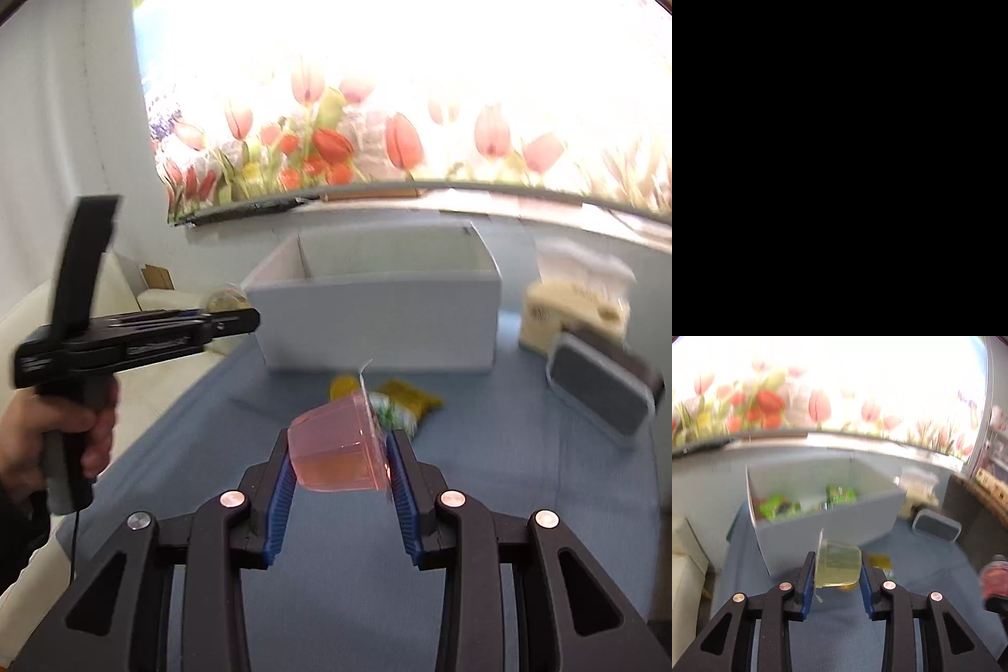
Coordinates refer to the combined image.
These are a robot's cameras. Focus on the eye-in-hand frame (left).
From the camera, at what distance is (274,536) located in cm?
6.8

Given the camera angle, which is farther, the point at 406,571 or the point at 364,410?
the point at 406,571

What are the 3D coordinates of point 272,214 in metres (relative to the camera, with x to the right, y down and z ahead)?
(-0.151, -0.289, 0.700)

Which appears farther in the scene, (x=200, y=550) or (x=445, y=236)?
(x=445, y=236)

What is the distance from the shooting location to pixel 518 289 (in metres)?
0.49

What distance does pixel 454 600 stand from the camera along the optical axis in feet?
0.14

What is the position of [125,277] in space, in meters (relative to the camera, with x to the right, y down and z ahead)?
(-0.937, -0.276, 1.173)

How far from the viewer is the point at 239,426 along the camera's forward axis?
0.34 metres

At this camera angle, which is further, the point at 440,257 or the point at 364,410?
the point at 440,257

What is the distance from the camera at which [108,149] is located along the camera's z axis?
2.935ft

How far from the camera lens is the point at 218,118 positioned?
0.57 meters

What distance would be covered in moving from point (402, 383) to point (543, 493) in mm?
192

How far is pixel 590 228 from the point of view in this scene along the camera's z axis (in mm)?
373

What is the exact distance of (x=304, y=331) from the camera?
36.7 cm

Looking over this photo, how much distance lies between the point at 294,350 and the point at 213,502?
317 mm

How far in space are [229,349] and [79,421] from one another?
844 millimetres

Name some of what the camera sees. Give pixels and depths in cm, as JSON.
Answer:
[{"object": "pink jelly cup", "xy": [337, 449], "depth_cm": 10.6}, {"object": "yellow-green snack packet", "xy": [407, 400], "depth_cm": 30.7}, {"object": "white box", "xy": [381, 316], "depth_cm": 33.3}, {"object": "tissue box", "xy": [567, 310], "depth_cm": 28.9}, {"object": "blue tablecloth", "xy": [500, 490], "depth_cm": 21.8}, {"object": "grey speaker", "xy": [603, 392], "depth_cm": 22.4}]

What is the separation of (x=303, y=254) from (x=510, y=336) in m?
0.35
